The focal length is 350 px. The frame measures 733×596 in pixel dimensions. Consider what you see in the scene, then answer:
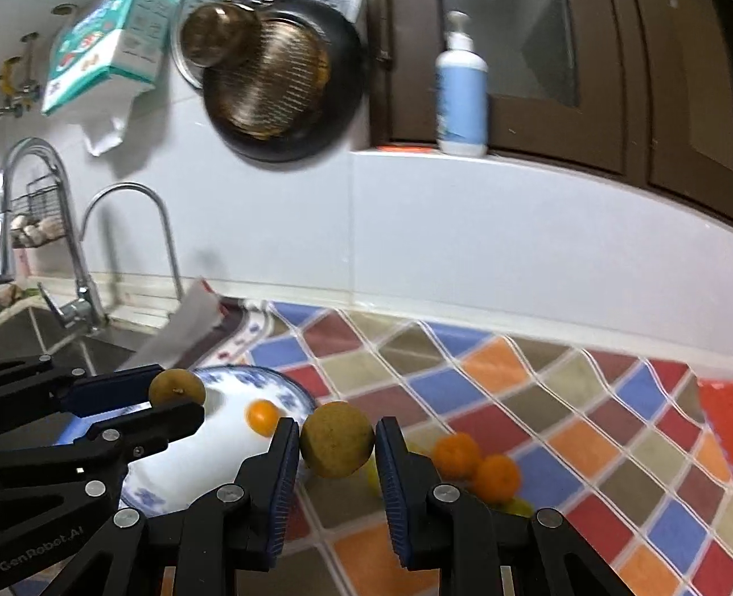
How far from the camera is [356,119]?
0.403 meters

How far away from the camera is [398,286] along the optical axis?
0.462 metres

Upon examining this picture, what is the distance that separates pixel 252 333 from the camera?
494 mm

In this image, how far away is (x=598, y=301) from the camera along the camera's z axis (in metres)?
0.392

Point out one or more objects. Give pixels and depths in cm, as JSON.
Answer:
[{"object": "yellow-brown fruit", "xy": [337, 447], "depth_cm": 10.7}, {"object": "pump bottle", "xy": [459, 92], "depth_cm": 35.0}, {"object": "faucet", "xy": [77, 252], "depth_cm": 47.4}, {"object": "plate", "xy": [223, 430], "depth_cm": 30.8}]

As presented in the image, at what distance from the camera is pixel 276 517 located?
0.068 m

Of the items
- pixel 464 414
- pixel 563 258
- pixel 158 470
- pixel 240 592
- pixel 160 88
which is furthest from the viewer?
pixel 160 88

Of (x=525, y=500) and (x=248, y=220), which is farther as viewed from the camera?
(x=248, y=220)

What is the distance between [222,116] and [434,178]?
27.7cm

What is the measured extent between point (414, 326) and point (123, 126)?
1.729ft

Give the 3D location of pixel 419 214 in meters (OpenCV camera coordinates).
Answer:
(0.065, -0.102, 0.418)

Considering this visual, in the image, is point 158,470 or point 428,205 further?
point 428,205

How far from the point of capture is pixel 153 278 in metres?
0.570

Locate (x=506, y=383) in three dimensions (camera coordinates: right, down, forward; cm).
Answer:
(17.1, 10.0, 39.4)

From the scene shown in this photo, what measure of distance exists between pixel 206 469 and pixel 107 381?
0.171 metres

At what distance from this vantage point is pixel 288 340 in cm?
47.8

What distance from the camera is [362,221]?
44.0 centimetres

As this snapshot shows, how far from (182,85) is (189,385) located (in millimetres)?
491
